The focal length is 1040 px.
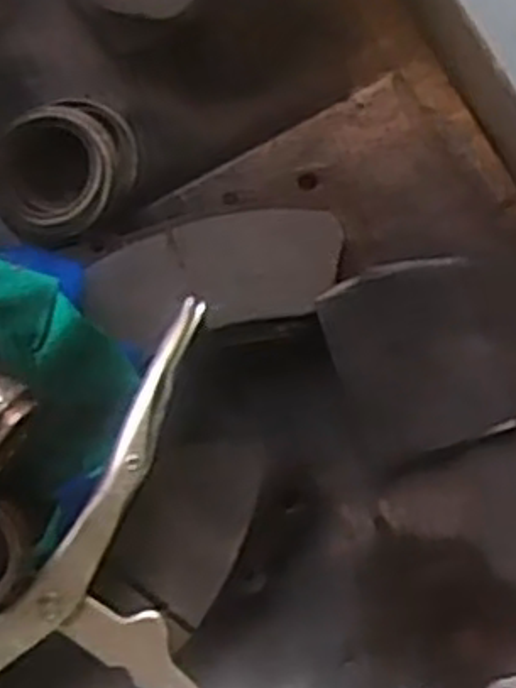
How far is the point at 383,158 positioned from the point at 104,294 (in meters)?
0.127

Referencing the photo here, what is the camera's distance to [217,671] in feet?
1.316

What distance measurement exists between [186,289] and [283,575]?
114 millimetres

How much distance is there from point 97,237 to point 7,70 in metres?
0.084

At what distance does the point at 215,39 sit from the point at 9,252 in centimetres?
12.1

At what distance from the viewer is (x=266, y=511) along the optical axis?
0.409 metres

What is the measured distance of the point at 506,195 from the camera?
43.1cm

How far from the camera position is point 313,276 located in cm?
40.9

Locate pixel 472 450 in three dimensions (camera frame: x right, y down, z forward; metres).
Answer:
(0.082, 0.040, 0.418)

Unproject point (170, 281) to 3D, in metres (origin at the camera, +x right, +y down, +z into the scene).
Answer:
(-0.035, -0.025, 0.405)

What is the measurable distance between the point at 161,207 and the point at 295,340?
2.99 inches

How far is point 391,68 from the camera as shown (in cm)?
43.4

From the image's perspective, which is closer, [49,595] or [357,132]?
[49,595]

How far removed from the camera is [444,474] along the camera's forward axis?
418 millimetres

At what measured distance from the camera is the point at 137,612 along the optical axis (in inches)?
15.28

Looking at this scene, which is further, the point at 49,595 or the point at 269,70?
the point at 269,70

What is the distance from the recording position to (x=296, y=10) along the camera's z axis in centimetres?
42.2

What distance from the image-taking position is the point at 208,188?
0.420 meters

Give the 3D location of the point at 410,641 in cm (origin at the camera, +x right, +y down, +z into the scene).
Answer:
(5.6, 11.0, 41.3)

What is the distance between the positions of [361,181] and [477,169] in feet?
0.159
